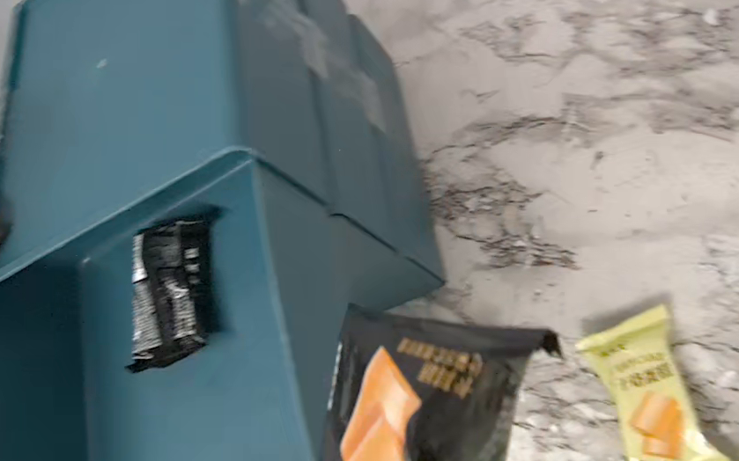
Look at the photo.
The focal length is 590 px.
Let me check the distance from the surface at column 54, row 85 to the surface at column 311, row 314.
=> Close to 8.4 inches.
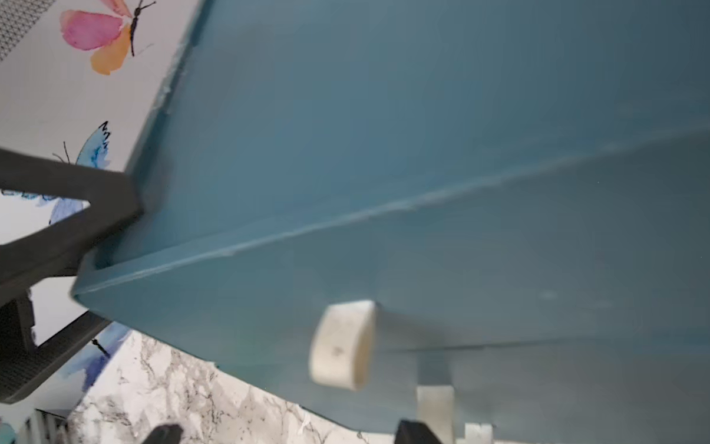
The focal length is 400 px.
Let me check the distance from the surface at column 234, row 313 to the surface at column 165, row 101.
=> Close to 3.9 inches.
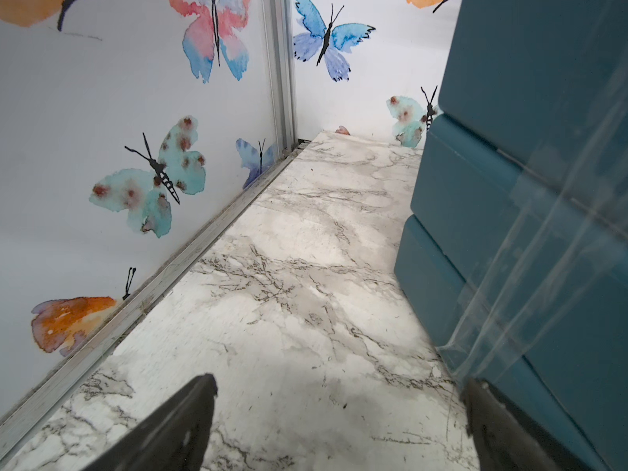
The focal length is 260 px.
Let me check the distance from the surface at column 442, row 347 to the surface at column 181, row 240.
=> Close to 13.1 inches.
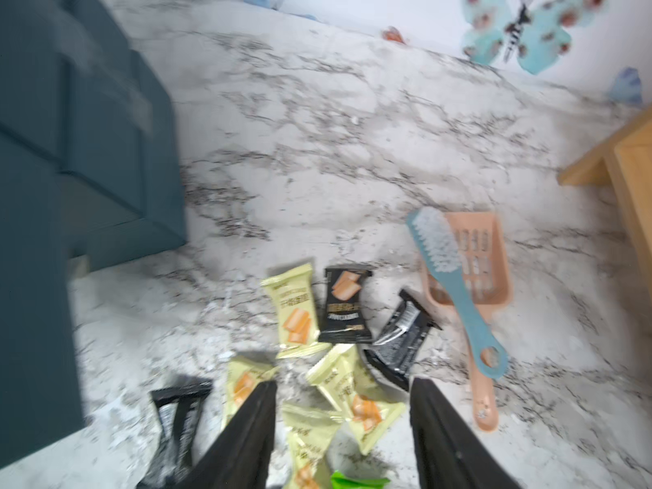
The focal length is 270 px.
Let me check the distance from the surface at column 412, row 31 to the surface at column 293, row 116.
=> Close to 8.3 inches.
